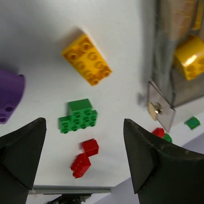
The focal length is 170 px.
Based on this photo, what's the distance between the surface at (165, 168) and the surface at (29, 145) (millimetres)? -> 84 millimetres
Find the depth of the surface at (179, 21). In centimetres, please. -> 15.8 centimetres
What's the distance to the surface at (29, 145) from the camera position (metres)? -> 0.108 metres
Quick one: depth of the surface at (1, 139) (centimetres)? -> 8.9 centimetres
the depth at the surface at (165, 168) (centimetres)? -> 6.8 centimetres
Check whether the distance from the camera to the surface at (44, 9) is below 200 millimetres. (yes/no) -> Yes
